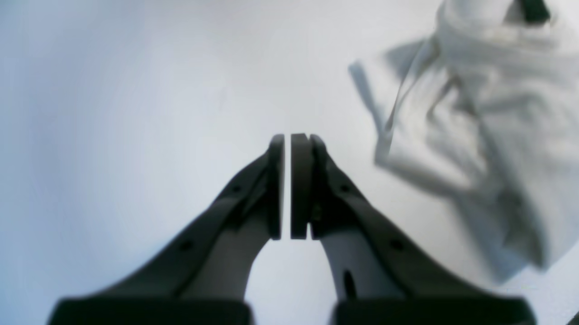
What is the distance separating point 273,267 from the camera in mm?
220

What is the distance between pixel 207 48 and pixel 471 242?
31.1cm

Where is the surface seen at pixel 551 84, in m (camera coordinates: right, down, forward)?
(0.222, -0.070, 0.208)

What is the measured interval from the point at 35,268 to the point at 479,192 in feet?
1.393

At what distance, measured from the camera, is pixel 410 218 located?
0.722 ft

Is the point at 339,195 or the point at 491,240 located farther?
the point at 491,240

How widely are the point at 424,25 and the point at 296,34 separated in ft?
0.415

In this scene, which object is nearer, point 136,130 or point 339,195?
point 339,195

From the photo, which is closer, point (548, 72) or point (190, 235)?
point (190, 235)

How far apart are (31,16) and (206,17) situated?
207 millimetres

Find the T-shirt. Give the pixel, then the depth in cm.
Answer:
(488,118), 21.9 cm

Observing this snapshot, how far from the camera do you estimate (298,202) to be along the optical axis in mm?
97

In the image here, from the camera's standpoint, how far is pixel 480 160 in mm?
223

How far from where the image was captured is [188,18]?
0.841ft

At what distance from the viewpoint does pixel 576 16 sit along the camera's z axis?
0.752 ft

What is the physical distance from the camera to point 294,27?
248 mm

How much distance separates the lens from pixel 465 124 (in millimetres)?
228

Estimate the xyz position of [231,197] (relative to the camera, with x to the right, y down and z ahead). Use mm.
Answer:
(-20, 11, 79)
